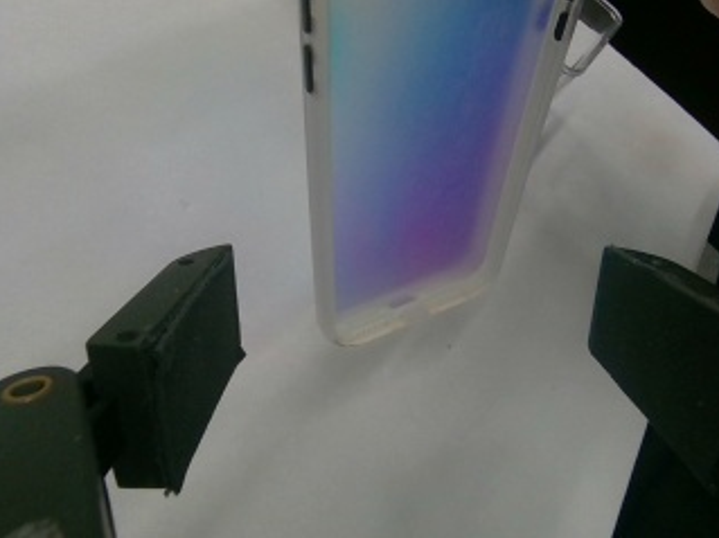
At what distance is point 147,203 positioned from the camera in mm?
213

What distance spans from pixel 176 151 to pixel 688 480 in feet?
1.004

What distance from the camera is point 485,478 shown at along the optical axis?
216mm

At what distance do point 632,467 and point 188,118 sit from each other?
0.935 ft

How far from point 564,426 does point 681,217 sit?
0.218 meters

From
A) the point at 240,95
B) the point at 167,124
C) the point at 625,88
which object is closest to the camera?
the point at 167,124

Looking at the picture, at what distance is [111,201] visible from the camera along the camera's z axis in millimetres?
208

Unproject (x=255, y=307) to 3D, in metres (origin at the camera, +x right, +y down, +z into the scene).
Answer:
(-0.045, 0.017, 0.211)

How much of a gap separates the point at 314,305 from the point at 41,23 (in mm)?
187

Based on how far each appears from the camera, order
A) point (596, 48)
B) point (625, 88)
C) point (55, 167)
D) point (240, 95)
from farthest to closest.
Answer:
point (625, 88), point (596, 48), point (240, 95), point (55, 167)

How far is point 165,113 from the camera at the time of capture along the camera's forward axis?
236 millimetres

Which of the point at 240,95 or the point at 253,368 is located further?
the point at 240,95

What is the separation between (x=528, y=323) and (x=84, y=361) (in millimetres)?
210

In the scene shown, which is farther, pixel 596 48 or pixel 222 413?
pixel 596 48

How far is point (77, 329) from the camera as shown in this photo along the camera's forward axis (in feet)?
0.596

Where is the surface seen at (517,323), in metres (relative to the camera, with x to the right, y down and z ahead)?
(0.084, 0.029, 0.261)

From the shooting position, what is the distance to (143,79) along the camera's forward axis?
24.0cm

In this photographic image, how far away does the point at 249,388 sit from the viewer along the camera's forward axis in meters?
0.195

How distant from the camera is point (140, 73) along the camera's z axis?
24.1 cm

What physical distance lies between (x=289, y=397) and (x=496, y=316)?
0.391 feet

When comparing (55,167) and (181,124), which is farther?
(181,124)

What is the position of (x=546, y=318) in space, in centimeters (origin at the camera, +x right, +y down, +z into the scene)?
(10.4, 2.8, 26.9)

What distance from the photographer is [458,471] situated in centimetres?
21.3
